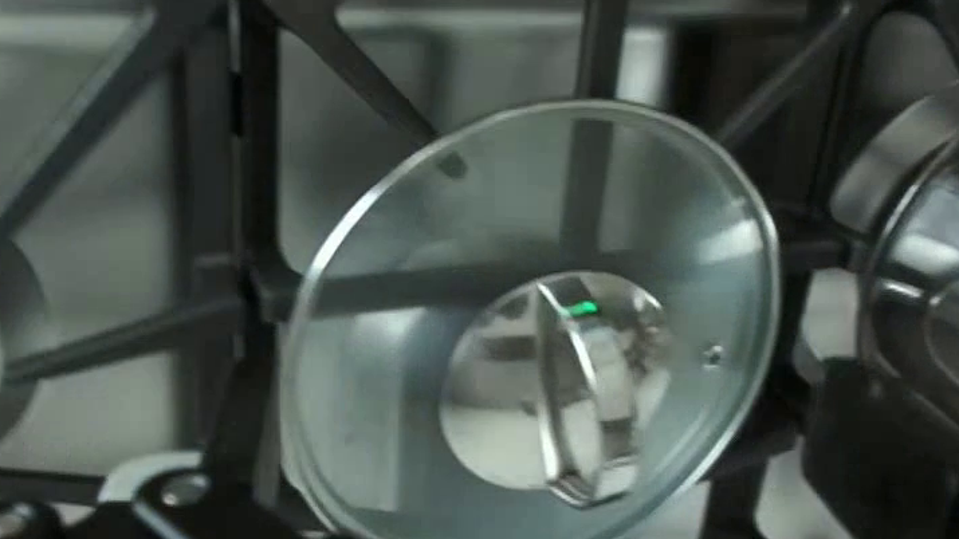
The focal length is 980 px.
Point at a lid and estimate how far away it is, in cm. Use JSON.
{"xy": [479, 390], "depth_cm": 31.8}
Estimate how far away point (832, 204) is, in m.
0.367
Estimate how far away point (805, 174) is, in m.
0.361
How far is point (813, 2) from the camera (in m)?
0.322
